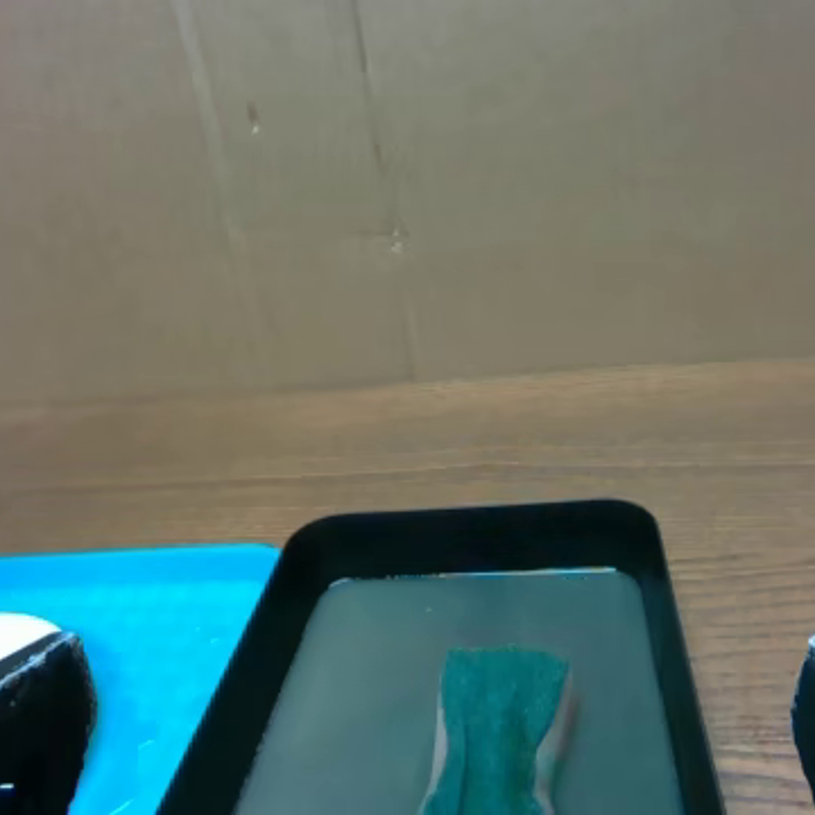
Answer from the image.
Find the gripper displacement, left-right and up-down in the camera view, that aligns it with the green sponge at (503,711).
0.024 metres right, then 0.151 metres down.
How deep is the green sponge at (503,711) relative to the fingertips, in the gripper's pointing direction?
0.134 metres.
